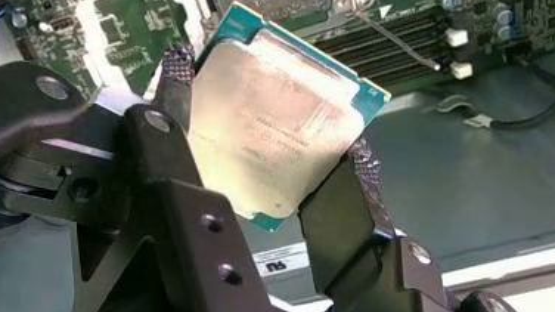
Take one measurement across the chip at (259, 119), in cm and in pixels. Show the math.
Real span ≈ 4.3 cm
Opposite edges: (193, 77), (334, 166)
Span in the image = √((334 - 193)² + (166 - 77)²) = 167 px
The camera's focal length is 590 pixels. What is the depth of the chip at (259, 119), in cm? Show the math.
Distance from the camera = focal length · real span / span in the image = 590 · 4.3 / 167 = 15.2 cm
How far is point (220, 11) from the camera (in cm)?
31.2
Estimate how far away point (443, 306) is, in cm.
10.5
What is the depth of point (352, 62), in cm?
32.7
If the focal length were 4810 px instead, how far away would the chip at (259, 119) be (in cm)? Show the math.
Distance from the camera = focal length · real span / span in the image = 4810 · 4.3 / 167 = 123.9 cm
